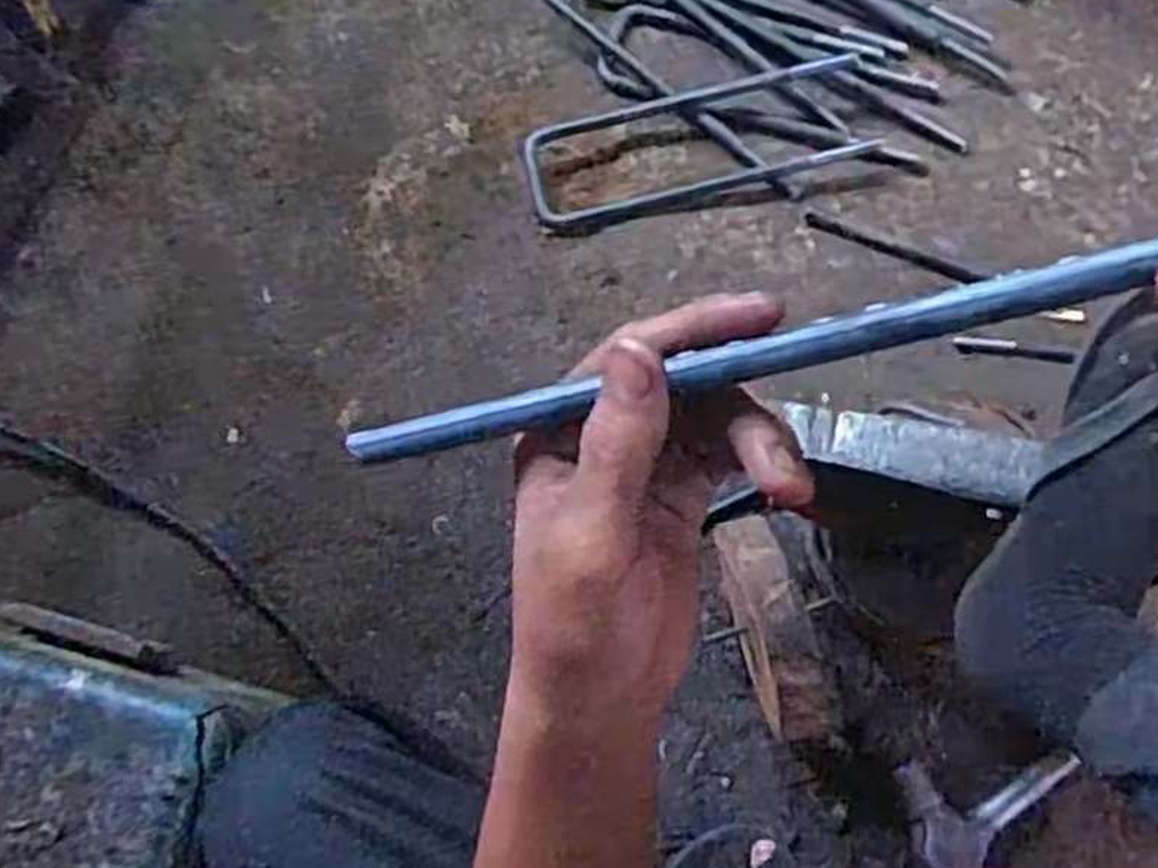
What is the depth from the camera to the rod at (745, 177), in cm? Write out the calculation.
Opposite edges: (519, 145), (860, 62)
Physical size across the line of sight ≈ 37.6 cm
Size in the image = √((860 − 519)² + (145 − 62)²) = 351 px
Focal length ≈ 1040 px
Distance from the camera = focal length × physical size / size in the image = 1040 × 37.6 / 351 = 111.4 cm
